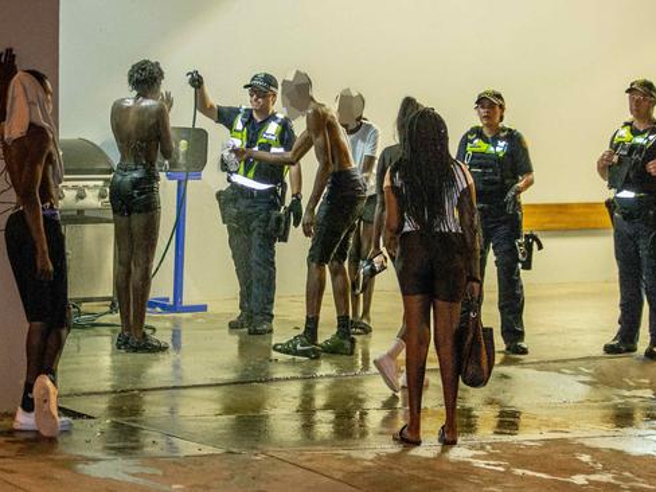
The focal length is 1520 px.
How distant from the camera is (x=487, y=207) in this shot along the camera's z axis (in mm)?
12069

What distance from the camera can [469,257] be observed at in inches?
334

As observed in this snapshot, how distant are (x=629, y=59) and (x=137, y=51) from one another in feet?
19.7

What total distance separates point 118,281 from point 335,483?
4.84 m

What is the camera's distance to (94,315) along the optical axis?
13554 millimetres

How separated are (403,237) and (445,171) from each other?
1.42 ft

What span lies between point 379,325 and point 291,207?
1.75 metres

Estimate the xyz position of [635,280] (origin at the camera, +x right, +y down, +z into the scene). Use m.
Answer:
(2.37, 0.26, 11.75)

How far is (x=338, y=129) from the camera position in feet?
38.0

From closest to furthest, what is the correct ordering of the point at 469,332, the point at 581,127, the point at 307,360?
the point at 469,332 → the point at 307,360 → the point at 581,127

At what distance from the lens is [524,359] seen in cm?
1186

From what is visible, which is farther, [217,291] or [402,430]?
[217,291]

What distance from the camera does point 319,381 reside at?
425 inches

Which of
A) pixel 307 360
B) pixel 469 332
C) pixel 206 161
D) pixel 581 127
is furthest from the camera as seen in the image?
pixel 581 127

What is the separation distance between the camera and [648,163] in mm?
11436

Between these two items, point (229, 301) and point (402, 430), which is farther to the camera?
point (229, 301)

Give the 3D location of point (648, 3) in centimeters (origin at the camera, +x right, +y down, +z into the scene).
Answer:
(363, -275, 1720)

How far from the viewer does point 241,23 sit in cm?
1476

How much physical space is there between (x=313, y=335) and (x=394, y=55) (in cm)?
486

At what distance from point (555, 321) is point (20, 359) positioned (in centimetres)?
638

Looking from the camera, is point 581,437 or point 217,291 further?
point 217,291

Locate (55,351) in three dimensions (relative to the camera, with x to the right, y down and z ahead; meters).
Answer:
(-1.53, 0.59, 8.58)

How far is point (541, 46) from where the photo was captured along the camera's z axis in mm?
16641
